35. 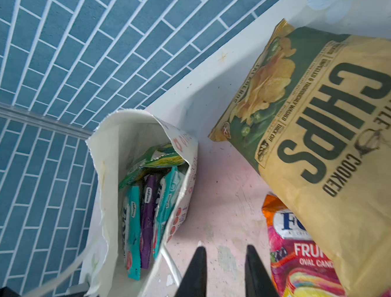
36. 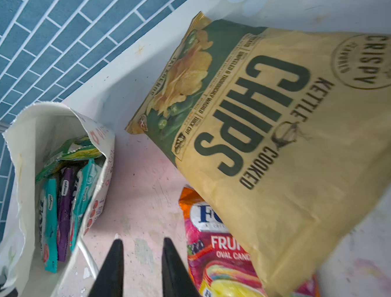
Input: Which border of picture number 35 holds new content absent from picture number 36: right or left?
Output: left
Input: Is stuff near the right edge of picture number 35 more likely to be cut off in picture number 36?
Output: no
